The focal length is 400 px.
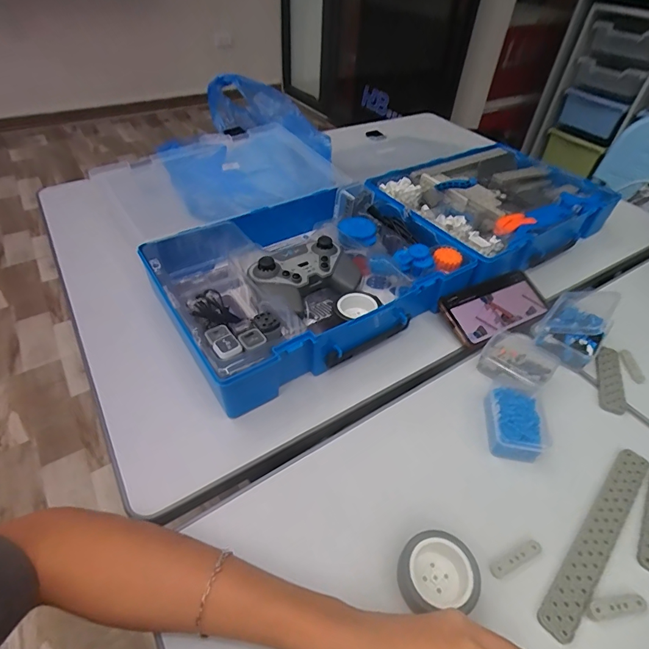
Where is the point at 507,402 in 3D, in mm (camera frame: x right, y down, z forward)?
(191, 81, 414)

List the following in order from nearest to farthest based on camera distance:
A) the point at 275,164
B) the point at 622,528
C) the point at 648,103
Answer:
the point at 622,528 → the point at 275,164 → the point at 648,103

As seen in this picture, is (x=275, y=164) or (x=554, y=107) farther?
(x=554, y=107)

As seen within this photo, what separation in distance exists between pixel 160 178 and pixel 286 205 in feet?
0.87

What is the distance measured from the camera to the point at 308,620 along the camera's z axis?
26.8 centimetres

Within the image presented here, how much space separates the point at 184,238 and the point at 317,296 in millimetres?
191

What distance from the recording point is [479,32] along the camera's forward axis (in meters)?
1.68

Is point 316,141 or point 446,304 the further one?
point 316,141

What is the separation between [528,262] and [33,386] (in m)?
1.23

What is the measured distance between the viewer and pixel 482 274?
21.41 inches

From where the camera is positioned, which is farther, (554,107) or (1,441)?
(554,107)

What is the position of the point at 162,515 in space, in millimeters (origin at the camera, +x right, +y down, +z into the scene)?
(-140, 165, 344)

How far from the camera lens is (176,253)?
53.4 centimetres

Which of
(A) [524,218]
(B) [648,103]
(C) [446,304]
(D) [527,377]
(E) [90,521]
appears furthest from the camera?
(B) [648,103]

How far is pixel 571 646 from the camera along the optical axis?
0.968ft

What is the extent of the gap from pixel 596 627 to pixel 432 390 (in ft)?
0.76

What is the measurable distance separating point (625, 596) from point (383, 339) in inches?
12.12

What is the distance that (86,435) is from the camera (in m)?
1.00

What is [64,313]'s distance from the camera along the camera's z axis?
1.24 m

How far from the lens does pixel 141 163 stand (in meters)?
0.65

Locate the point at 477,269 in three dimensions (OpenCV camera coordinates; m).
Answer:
(0.202, -0.073, 0.525)

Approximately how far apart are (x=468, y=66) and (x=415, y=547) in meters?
2.02

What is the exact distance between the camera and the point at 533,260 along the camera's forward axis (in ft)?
1.95
